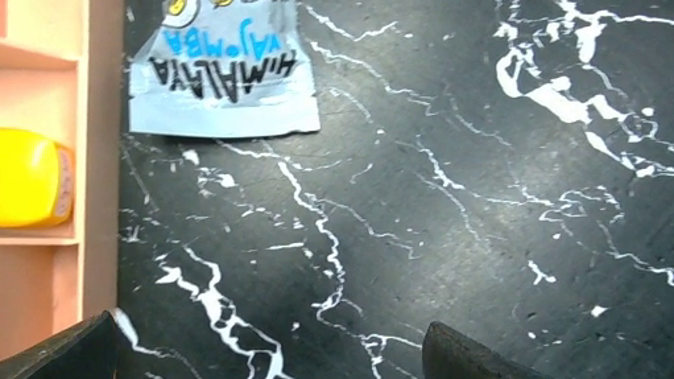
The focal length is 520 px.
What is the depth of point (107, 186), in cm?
25.4
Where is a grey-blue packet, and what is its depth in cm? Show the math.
Location: (223, 46)
Opposite edges: (143, 42), (300, 42)
Apparent span = 300 - 143 = 157 px
Real span ≈ 7.4 cm
Depth = focal length × real span / apparent span = 520 × 7.4 / 157 = 24.5 cm
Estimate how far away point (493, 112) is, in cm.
25.1
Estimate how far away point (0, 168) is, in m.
0.219
